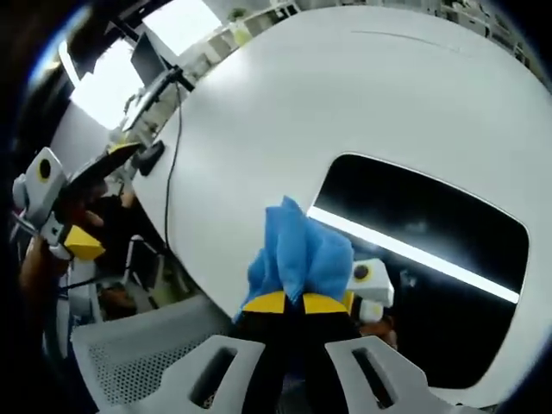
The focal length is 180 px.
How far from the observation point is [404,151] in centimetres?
13.6

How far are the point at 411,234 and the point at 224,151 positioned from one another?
23.6 centimetres

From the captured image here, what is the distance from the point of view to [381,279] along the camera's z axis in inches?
4.27

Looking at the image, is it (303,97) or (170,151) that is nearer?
(303,97)

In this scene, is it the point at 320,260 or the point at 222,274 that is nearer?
the point at 320,260

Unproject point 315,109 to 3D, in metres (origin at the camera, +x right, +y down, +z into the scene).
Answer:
(0.037, -0.124, 0.195)

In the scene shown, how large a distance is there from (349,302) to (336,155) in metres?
0.127

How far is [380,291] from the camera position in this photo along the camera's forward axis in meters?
0.106

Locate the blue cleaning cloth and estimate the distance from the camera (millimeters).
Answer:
[297,256], 112 millimeters

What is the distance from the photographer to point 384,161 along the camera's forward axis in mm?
138

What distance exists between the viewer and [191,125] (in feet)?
1.064

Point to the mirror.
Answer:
[431,259]

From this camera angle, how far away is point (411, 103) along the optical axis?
0.146 m

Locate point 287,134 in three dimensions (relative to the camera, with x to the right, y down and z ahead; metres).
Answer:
(0.003, -0.088, 0.196)

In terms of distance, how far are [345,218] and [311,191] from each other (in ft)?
0.132

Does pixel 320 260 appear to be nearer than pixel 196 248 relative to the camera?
Yes

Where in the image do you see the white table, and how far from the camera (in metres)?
(259, 112), 0.234 metres

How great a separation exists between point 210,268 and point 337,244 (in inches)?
5.35

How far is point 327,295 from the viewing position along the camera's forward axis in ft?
0.347

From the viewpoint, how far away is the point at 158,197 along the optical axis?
281 mm
